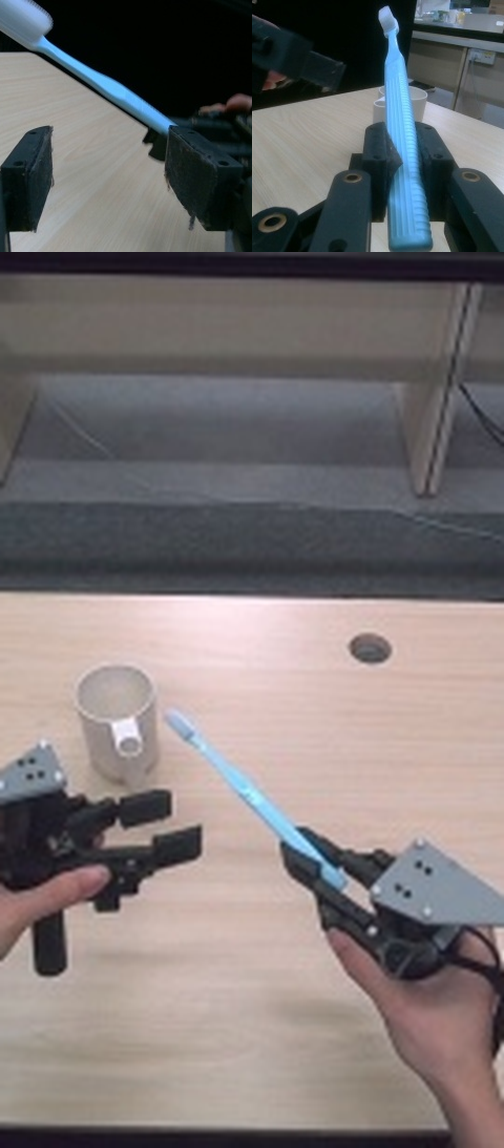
1. Work out whether the spot at <207, 156> or the spot at <98, 168> is the more distant one.
A. the spot at <98, 168> B. the spot at <207, 156>
A
2. What's the distance from my viewpoint to the spot at <24, 97>?
A. 71 centimetres B. 42 centimetres
B
3. Is the gap between the camera and the spot at <120, 162> smaller than 20 centimetres?
A. No B. Yes
A
4. Which is closer to where the photo was taken from, the spot at <131, 177> or the spot at <23, 192>?
A. the spot at <23, 192> B. the spot at <131, 177>
A
5. What is the distance between the camera and the spot at <41, 226>?
A. 92 centimetres B. 46 centimetres C. 23 centimetres D. 11 centimetres
C
6. Any idea how far the spot at <24, 97> is from the spot at <120, 162>?
A. 6 centimetres B. 42 centimetres C. 22 centimetres D. 12 centimetres
C
